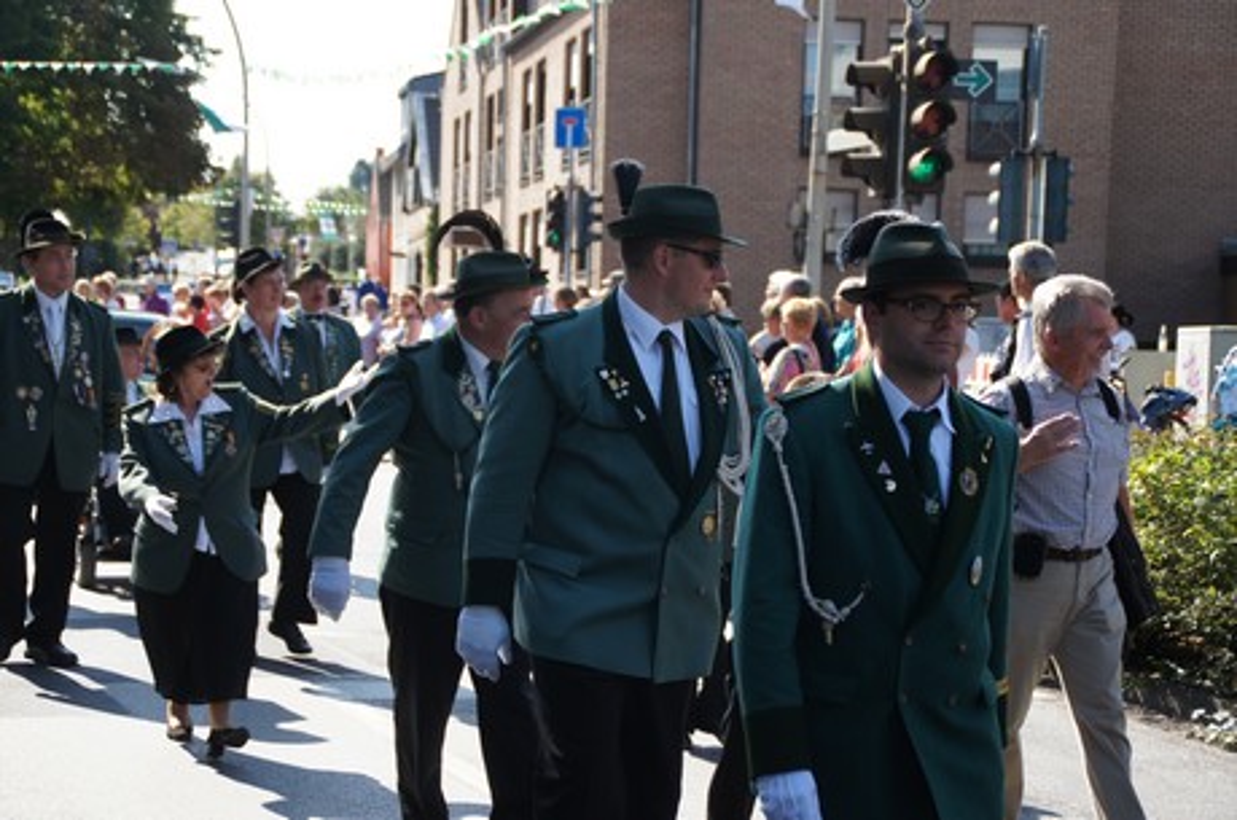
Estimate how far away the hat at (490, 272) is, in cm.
715.0
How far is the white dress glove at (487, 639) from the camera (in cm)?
568.0
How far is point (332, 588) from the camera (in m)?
7.055
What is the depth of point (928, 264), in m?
4.532
